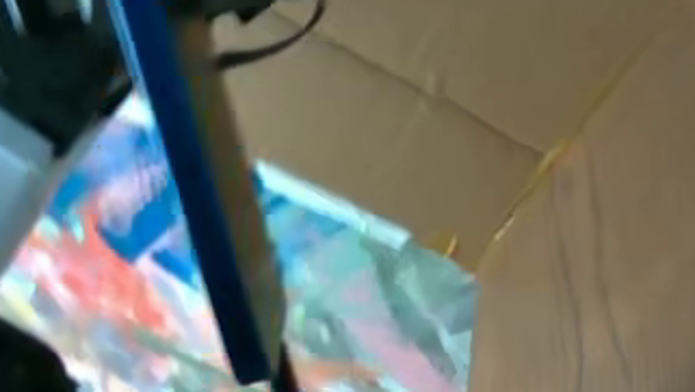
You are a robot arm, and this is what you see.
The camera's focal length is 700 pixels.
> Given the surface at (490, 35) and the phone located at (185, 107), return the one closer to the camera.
the phone located at (185, 107)
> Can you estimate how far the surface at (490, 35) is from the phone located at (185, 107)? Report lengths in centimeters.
72cm
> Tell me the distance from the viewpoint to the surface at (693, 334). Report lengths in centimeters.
44cm
